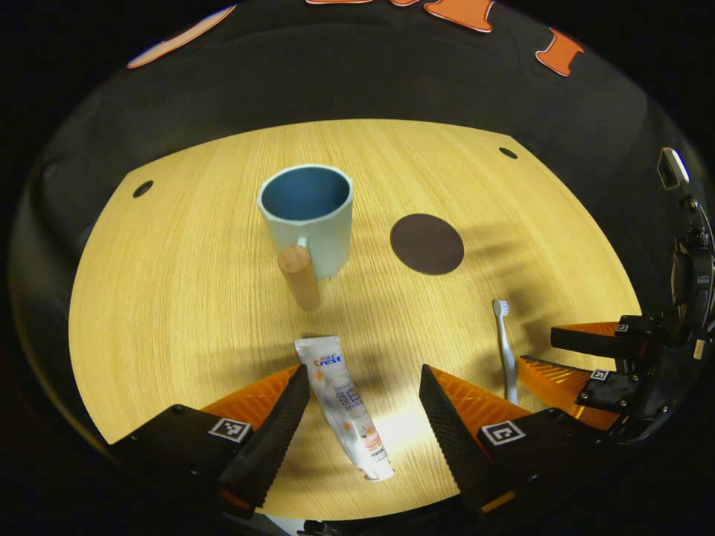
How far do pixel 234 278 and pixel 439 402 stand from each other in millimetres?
236

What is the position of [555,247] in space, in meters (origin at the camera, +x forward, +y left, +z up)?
(0.325, -0.361, 0.046)

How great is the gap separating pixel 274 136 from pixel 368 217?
31.6cm

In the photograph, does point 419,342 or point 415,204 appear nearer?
point 419,342

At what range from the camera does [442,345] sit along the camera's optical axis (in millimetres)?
216

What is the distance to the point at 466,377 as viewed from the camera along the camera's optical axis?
202 millimetres

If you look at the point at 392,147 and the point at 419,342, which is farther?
the point at 392,147

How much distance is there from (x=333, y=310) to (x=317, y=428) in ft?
0.443

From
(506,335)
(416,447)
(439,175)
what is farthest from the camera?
(439,175)

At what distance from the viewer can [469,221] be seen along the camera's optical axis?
0.305 m

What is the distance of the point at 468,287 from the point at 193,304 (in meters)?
0.316

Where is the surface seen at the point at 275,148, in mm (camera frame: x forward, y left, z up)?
(378, 157, 255)

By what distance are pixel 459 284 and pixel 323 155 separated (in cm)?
31.7

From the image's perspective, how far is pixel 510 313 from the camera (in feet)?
0.799

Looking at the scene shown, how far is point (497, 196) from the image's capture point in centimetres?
35.3

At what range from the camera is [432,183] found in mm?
339

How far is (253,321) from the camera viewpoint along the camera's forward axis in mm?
217

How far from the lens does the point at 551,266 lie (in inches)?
11.76

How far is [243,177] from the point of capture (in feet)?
1.102

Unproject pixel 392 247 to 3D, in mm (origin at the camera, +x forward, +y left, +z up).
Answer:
(271, -40, 27)

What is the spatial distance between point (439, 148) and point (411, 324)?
39.7cm

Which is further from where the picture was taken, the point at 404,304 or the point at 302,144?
the point at 302,144

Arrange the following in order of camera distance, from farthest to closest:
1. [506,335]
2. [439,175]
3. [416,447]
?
[439,175]
[506,335]
[416,447]
